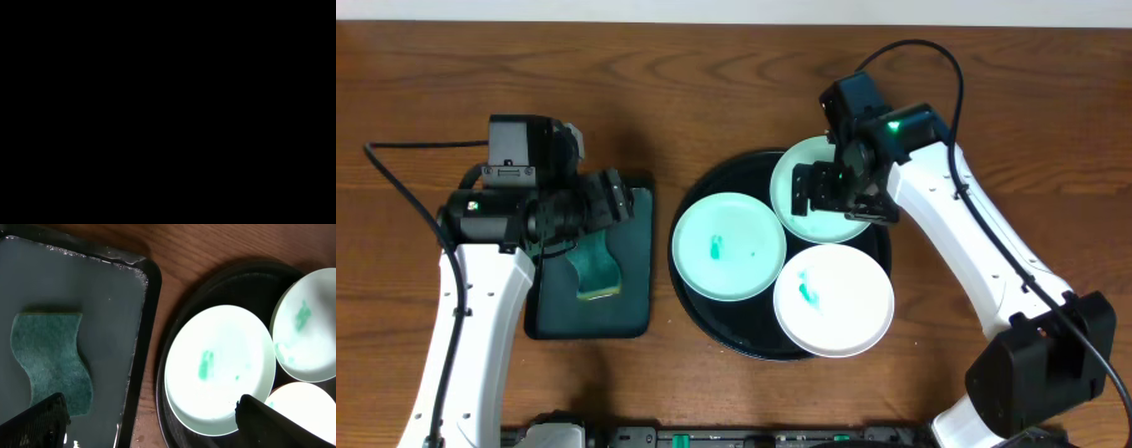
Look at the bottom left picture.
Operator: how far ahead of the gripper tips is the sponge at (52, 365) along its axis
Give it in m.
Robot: 0.120 metres
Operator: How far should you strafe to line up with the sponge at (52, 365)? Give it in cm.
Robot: 10.8 centimetres to the left
